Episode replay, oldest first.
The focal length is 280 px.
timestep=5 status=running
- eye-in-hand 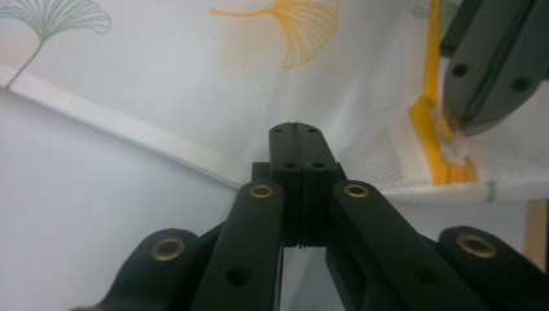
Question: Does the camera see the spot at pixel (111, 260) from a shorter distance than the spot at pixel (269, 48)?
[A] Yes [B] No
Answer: [A]

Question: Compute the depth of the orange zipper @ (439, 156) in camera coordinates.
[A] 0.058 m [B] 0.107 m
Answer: [B]

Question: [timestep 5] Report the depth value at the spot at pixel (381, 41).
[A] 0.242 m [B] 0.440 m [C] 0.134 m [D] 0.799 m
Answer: [C]

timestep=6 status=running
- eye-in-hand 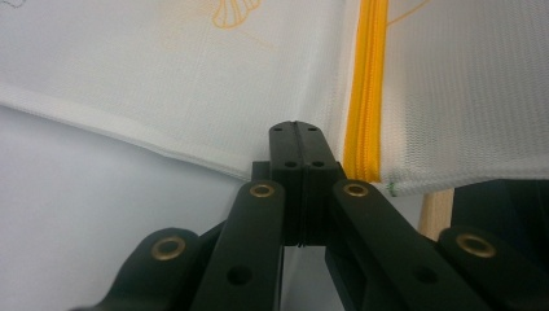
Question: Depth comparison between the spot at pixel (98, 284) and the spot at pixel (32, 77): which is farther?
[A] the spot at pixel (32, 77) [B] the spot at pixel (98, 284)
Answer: [A]

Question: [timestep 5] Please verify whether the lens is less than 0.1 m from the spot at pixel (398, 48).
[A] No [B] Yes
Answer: [A]

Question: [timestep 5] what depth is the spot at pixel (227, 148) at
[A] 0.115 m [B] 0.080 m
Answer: [A]

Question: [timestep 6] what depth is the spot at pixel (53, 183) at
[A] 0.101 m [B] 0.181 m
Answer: [A]

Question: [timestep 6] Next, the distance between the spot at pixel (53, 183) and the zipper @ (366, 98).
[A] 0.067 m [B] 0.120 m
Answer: [B]

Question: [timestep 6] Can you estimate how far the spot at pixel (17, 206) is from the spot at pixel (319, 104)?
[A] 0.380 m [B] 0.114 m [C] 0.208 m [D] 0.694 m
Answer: [B]

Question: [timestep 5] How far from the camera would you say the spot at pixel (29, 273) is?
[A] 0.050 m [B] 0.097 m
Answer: [B]

